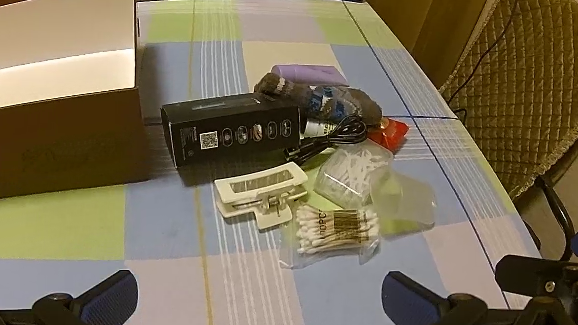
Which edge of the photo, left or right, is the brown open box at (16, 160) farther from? Right
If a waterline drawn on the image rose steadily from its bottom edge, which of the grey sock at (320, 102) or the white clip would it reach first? The white clip
